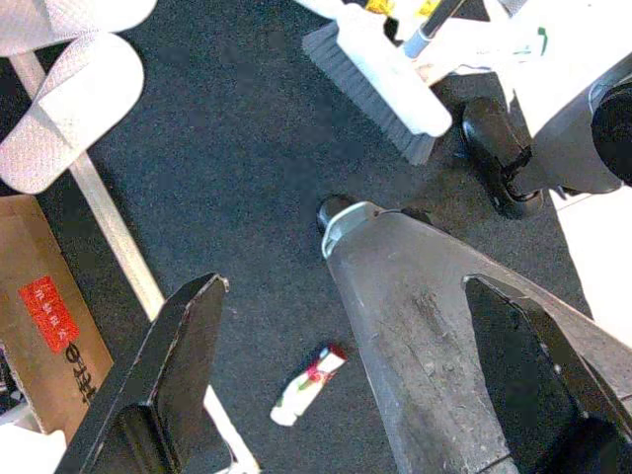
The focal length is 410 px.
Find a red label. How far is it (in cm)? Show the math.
Pixel: (40, 296)
Edge pixels: (33, 281), (67, 346)
Span in pixels = √((67 − 33)² + (346 − 281)²) = 73 px
Actual span ≈ 9.5 cm
Distance = focal length × actual span ÷ span in pixels = 410 × 9.5 ÷ 73 = 53.4 cm
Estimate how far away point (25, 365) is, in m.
0.461
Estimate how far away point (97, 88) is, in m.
0.572
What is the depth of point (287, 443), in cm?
66.3
